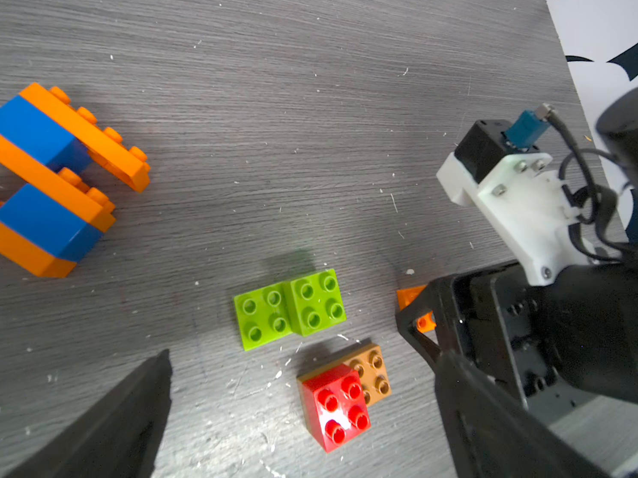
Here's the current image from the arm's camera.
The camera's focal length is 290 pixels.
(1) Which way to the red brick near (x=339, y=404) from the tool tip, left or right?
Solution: right
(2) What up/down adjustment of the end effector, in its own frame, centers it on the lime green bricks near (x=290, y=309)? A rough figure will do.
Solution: down 5 centimetres
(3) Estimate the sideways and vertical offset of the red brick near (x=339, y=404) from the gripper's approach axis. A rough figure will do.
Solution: right 2 centimetres and down 8 centimetres
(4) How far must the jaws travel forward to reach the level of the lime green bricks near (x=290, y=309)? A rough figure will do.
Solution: approximately 7 centimetres
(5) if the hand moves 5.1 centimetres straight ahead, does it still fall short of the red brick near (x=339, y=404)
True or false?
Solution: false
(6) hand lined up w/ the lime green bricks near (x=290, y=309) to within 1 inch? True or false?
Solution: false
